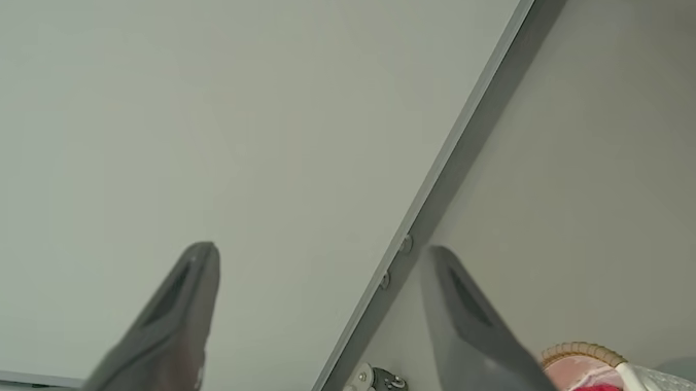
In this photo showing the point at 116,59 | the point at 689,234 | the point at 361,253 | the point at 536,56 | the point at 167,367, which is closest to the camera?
the point at 167,367

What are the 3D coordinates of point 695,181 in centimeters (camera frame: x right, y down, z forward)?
(33.7, -1.3, 52.0)

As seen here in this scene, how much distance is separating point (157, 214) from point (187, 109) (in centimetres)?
17.5

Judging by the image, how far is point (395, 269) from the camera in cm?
98.3

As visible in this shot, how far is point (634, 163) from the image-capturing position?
586 mm

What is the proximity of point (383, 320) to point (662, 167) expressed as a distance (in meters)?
0.569

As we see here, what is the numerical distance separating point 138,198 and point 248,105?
0.704 feet

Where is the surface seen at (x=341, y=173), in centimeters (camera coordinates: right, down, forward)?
(-1.1, -3.3, 77.6)

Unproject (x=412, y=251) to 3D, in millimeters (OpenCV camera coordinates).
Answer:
(117, 105, 947)

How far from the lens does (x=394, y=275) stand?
0.986 m

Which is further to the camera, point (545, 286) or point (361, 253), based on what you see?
point (361, 253)

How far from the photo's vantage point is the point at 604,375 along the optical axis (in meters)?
0.440

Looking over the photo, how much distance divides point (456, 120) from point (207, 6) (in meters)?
0.387

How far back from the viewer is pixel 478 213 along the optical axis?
31.75 inches

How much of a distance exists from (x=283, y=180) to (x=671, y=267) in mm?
487

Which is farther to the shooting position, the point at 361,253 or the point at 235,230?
the point at 361,253

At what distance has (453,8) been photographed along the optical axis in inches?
27.13

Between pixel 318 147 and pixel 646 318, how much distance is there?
1.473 ft

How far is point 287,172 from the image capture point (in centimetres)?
75.4

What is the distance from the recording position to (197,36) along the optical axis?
2.066ft

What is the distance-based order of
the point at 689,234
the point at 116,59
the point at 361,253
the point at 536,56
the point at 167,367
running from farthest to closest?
the point at 361,253, the point at 536,56, the point at 116,59, the point at 689,234, the point at 167,367

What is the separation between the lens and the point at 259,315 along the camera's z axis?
886mm

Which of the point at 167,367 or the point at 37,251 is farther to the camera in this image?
the point at 37,251
